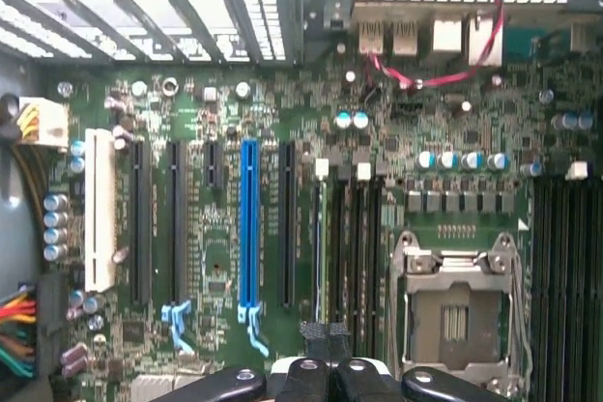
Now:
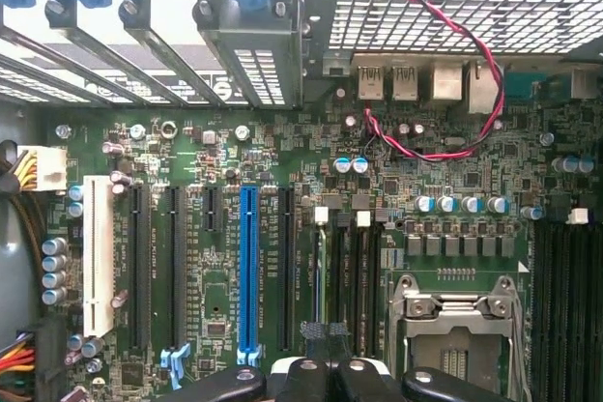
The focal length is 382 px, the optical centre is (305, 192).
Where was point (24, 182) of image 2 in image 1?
[26, 132]
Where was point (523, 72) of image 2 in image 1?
[522, 27]
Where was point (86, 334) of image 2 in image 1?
[87, 289]
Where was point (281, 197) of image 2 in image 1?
[282, 152]
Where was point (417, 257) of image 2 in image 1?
[418, 214]
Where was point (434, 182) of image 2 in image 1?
[434, 139]
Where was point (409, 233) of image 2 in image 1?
[409, 190]
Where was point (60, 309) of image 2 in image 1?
[61, 267]
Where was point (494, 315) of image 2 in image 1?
[494, 271]
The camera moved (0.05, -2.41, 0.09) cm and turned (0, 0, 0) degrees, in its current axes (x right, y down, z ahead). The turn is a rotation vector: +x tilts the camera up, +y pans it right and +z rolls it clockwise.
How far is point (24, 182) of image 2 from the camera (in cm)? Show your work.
Same point in image 1: (26, 132)
Lens distortion: small
Without the rotation = (26, 132) rotated by (0, 0, 0) degrees = (26, 132)
Shift in y = 132 - 182 = -50 px
Pixels from centre = 132 - 192 = -60 px
Depth = (focal length * move down - pixels from centre * move ahead) / shift = (382 * (-2.41) - (-60) * 0.09) / (-50) = (-920.62 - (-5.4)) / (-50) = -915.22 / (-50) = 18.3 cm
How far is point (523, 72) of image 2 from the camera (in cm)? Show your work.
Same point in image 1: (522, 27)
Lens distortion: small
Without the rotation = (522, 27) rotated by (0, 0, 0) degrees = (522, 27)
Shift in y = 27 - 72 = -45 px
Pixels from centre = 27 - 192 = -165 px
Depth = (focal length * move down - pixels from centre * move ahead) / shift = (382 * (-2.41) - (-165) * 0.09) / (-45) = (-920.62 - (-14.85)) / (-45) = -905.77 / (-45) = 20.1 cm
